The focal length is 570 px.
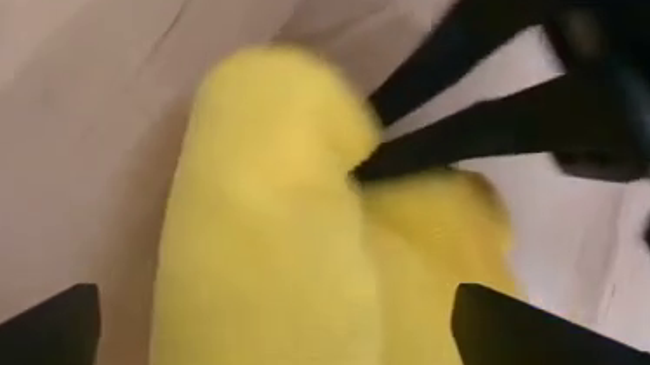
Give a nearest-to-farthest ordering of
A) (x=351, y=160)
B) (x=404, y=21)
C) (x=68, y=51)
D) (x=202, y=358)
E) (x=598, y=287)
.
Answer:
(x=202, y=358) → (x=68, y=51) → (x=351, y=160) → (x=404, y=21) → (x=598, y=287)

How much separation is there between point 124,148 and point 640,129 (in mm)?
125

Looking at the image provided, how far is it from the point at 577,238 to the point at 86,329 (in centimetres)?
23.0

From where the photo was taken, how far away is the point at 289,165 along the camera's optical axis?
0.457 ft

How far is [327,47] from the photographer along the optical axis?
194 mm

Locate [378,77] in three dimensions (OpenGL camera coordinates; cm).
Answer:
(1.8, 3.7, -20.7)

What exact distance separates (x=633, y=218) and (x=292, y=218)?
0.744ft

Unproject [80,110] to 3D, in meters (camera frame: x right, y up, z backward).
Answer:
(-0.062, 0.019, -0.137)

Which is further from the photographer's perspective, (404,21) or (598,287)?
(598,287)

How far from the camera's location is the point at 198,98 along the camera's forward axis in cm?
14.3

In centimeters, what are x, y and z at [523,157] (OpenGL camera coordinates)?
(8.1, 1.0, -25.3)

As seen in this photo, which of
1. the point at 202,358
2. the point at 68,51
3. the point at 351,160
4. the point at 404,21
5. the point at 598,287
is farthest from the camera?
the point at 598,287

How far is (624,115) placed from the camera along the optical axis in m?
0.15

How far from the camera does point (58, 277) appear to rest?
126mm

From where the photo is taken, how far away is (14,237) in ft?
0.40

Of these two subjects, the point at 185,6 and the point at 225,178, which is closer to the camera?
the point at 225,178

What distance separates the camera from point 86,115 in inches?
5.42

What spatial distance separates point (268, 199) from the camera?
0.435 feet

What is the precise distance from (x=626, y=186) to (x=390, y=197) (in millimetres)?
182

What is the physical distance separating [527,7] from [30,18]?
4.90 inches

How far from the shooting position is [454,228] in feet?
0.56

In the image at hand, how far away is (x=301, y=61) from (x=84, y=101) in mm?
57

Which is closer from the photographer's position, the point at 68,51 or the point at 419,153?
the point at 68,51
